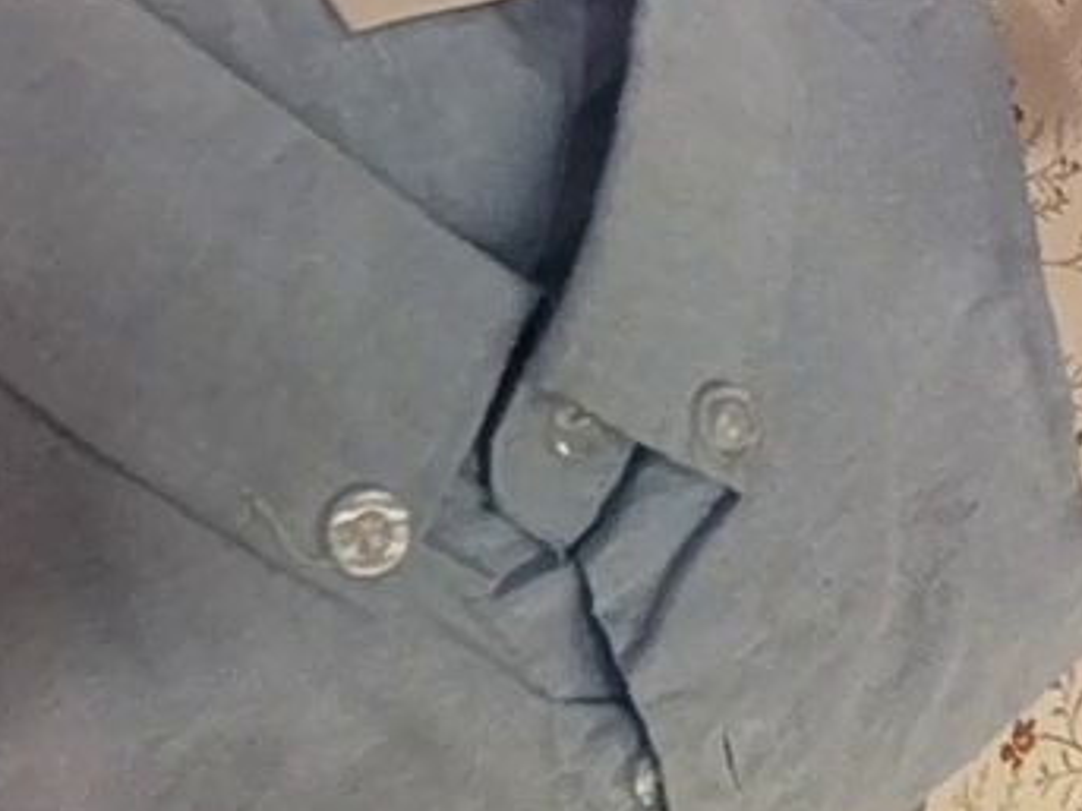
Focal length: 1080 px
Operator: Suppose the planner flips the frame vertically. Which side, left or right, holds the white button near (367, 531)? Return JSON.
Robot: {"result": "left"}
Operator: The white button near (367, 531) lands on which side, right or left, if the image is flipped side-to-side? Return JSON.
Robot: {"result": "right"}
